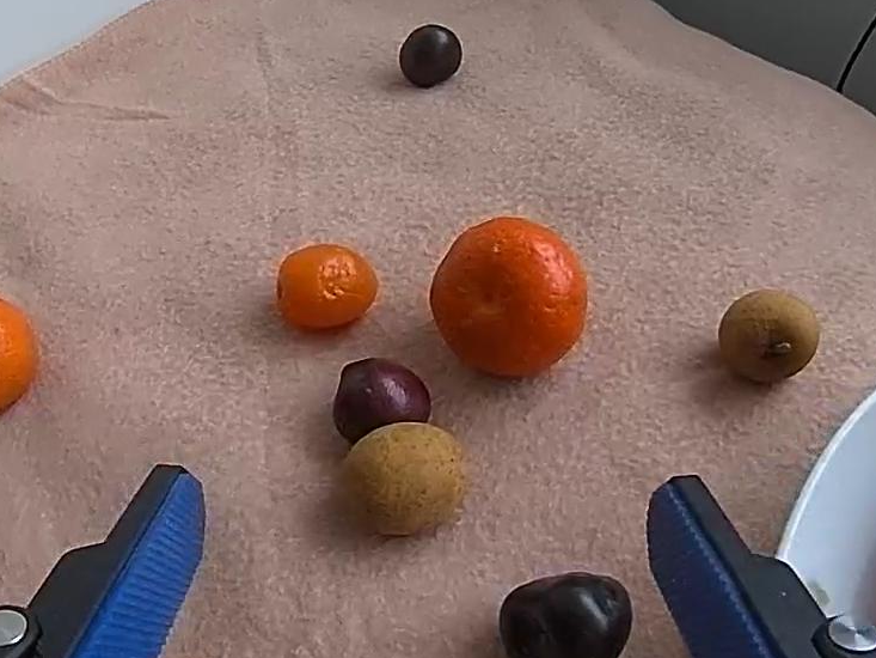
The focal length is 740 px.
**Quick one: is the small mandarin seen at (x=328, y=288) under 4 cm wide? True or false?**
true

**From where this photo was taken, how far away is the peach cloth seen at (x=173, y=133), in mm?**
278 mm

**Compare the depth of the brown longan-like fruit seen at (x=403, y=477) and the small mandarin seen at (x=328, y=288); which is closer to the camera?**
the brown longan-like fruit

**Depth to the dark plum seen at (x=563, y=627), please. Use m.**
0.131 m

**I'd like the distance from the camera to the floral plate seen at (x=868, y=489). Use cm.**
14.0 cm

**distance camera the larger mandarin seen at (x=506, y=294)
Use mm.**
178 mm

